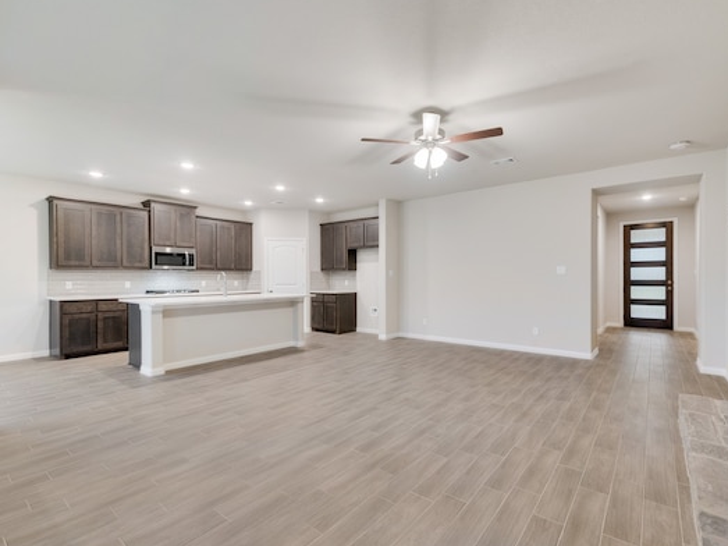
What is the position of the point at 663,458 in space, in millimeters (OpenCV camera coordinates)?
(2029, 1256, 2293)

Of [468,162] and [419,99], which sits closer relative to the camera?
[419,99]

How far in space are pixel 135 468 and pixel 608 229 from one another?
966cm

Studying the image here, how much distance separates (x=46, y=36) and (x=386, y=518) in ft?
11.5

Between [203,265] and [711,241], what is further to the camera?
[203,265]

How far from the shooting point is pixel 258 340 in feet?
18.6

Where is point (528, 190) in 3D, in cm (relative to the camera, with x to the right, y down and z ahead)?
(264, -132, 557)

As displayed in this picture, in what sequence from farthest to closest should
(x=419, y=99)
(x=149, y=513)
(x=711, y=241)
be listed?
(x=711, y=241) → (x=419, y=99) → (x=149, y=513)

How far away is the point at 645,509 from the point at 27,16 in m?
4.42

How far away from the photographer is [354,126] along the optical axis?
3526mm

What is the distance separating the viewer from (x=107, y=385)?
13.5ft

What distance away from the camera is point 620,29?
2092 millimetres

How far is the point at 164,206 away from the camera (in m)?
6.63

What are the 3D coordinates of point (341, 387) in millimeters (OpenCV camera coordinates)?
(-233, 1273, 3927)

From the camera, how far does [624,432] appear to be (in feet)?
8.85

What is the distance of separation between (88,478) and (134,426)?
76 cm

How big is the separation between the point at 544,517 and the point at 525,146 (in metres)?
3.65

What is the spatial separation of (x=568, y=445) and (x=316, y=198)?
5.78 metres

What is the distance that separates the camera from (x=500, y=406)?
3295mm

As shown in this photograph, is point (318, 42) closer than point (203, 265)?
Yes

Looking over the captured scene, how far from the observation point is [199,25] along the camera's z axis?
2190mm

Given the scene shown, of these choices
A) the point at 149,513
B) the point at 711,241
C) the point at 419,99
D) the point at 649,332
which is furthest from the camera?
the point at 649,332

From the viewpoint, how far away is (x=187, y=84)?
2.85 m
